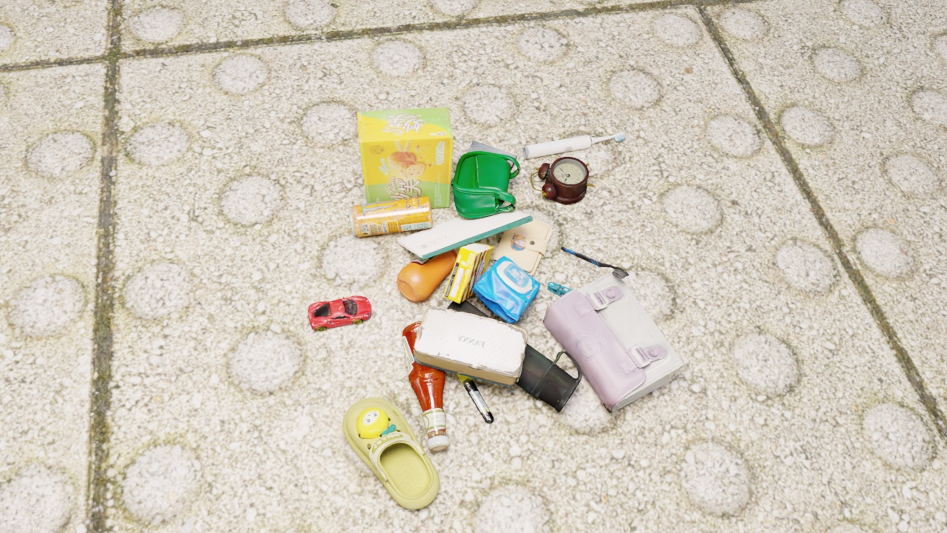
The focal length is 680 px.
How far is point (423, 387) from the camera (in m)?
1.05
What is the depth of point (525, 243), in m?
1.24
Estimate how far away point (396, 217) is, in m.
1.20
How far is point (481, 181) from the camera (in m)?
1.21
